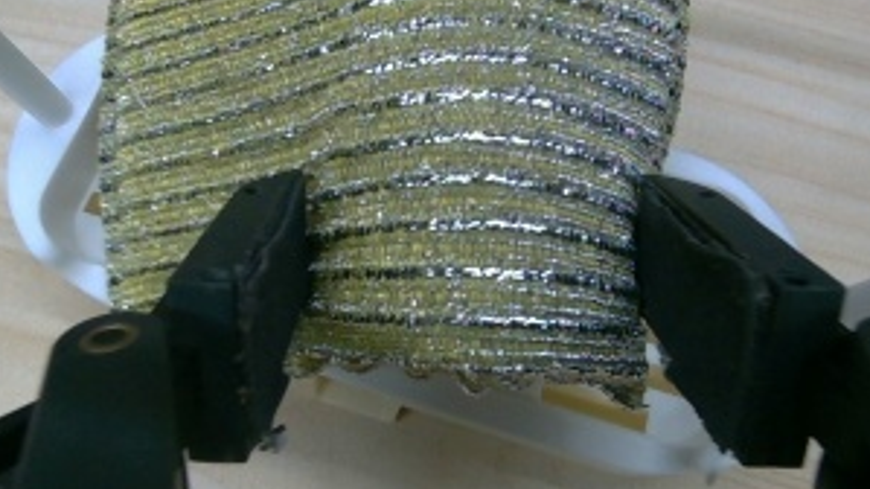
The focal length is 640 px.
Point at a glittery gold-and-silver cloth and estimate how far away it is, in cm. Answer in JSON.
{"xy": [394, 109], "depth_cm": 8.4}
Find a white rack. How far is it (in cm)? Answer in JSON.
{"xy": [48, 181], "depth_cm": 13.1}
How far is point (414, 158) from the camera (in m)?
0.082
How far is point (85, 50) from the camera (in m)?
0.139
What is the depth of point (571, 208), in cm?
8.1
